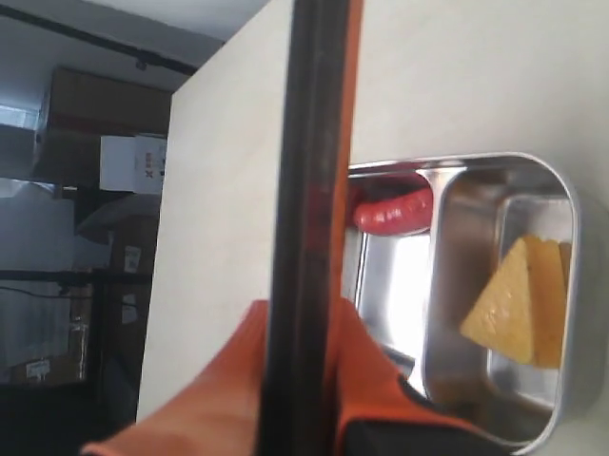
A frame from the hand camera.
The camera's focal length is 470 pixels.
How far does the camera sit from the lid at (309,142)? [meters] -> 0.075m.
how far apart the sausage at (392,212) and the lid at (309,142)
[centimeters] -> My estimate is 28.5cm.
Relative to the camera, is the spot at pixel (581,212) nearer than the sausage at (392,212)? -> Yes.
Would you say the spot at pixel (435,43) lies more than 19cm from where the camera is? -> Yes.
